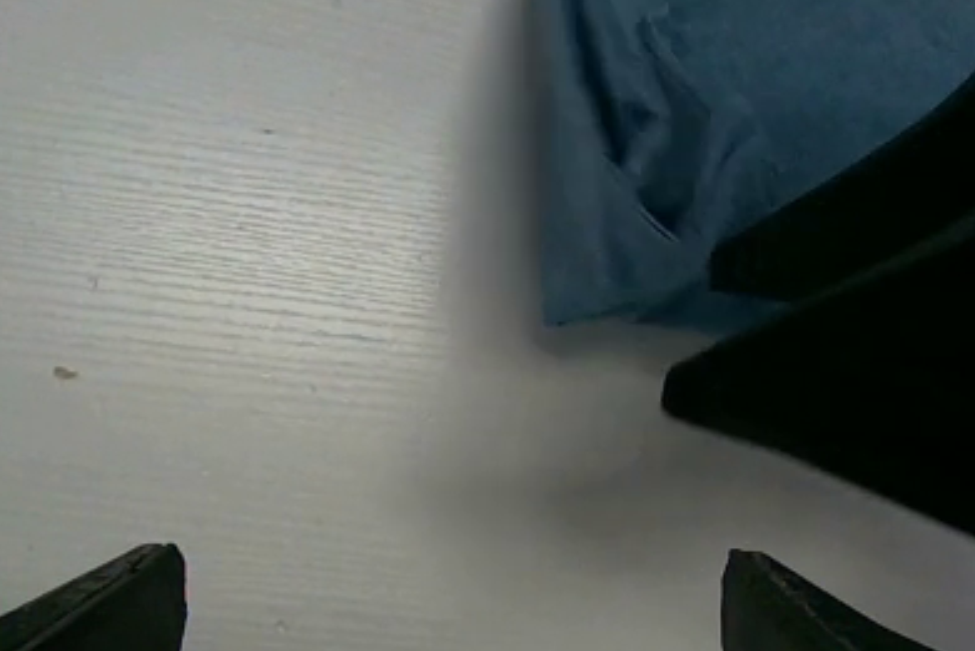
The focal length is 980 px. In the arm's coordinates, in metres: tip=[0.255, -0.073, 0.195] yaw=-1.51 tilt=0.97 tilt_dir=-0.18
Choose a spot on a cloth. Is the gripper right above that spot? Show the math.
Cloth: pixel (751, 28)
Where the gripper would land: (285, 532)
Offset right in the image ≈ 0.172 m
Offset up in the image ≈ 0.191 m
Image right, in the arm's axes = (cos(yaw), sin(yaw)) = (cos(-1.51), sin(-1.51)) = (0.061, -0.998)
Image up, in the arm's axes = (-sin(yaw), cos(yaw)) = (0.998, 0.061)
Move = offset right · image right + offset up · image up = 0.172 · (0.061, -0.998) + 0.191 · (0.998, 0.061) = (0.201, -0.160) m
Target = tip + move = (0.255, -0.073) + (0.201, -0.160) = (0.456, -0.233) m
Length of the move = √(0.201² + (-0.160)²) = 0.257 m
Lined up (within 0.02 m)? 0.257 ≥ 0.02, so no
